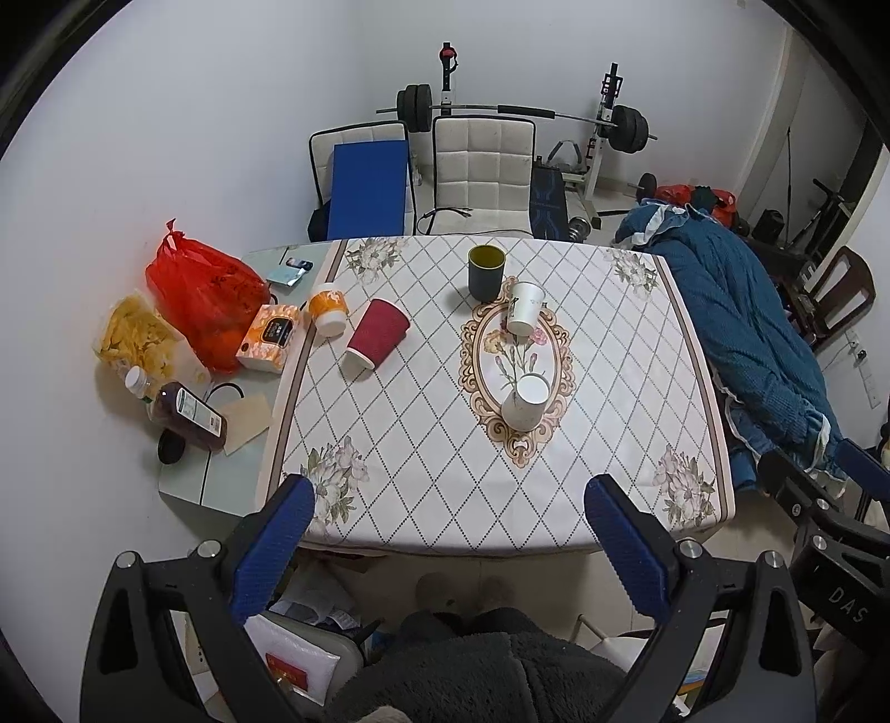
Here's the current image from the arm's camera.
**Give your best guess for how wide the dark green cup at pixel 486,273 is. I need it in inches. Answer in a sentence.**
The dark green cup at pixel 486,273 is approximately 3 in in width.

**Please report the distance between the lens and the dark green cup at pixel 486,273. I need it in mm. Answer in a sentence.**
The distance between the lens and the dark green cup at pixel 486,273 is 632 mm.

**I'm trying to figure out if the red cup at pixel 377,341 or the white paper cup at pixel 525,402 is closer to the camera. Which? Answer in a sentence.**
In the comparison between the red cup at pixel 377,341 and the white paper cup at pixel 525,402, the closer to the camera is the white paper cup.

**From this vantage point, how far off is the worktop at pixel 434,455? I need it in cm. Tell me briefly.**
The worktop at pixel 434,455 sits 56 cm from the camera.

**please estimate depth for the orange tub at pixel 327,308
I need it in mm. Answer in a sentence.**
The range from the camera to the orange tub at pixel 327,308 is 637 mm.

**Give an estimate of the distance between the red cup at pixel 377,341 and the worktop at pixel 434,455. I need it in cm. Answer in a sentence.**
A straight line from the red cup at pixel 377,341 to the worktop at pixel 434,455 would be 23 cm long.

